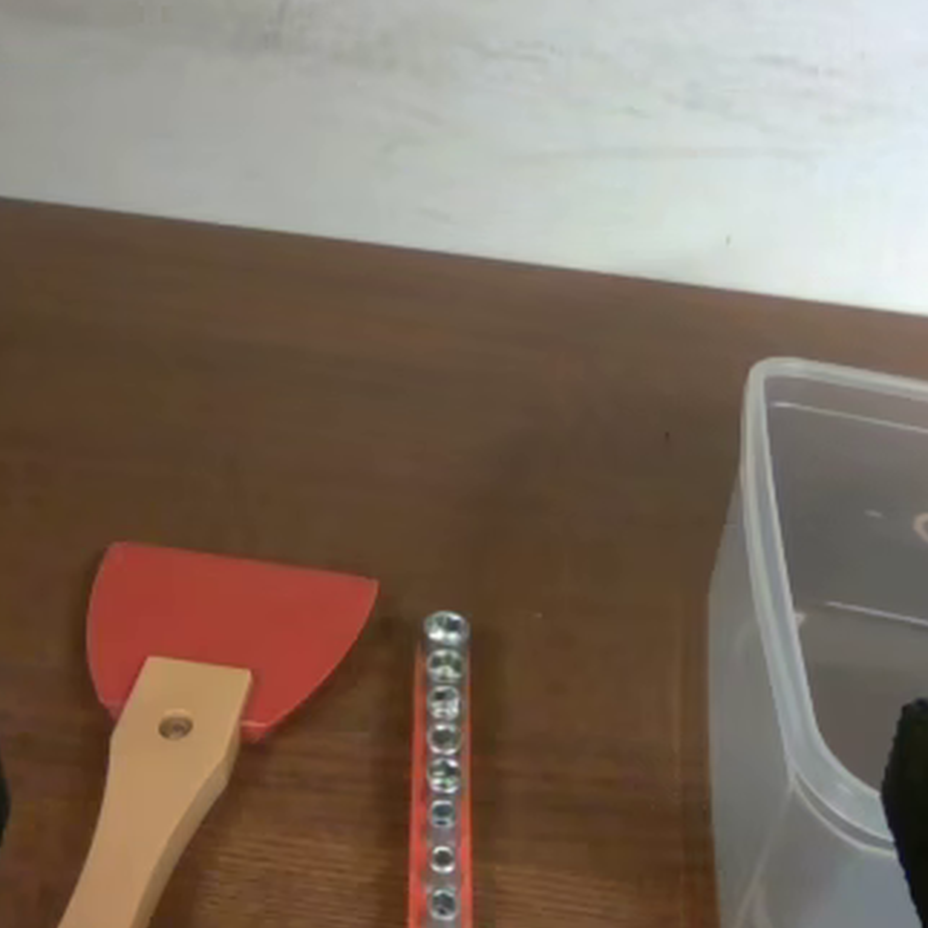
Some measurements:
Seen from the wrist camera, the wooden handle at pixel [177, 724] is offset from the fingertips by 8 centimeters left.
Along the gripper's pointing direction, the wooden handle at pixel [177, 724] lies ahead of the fingertips by 14 centimeters.
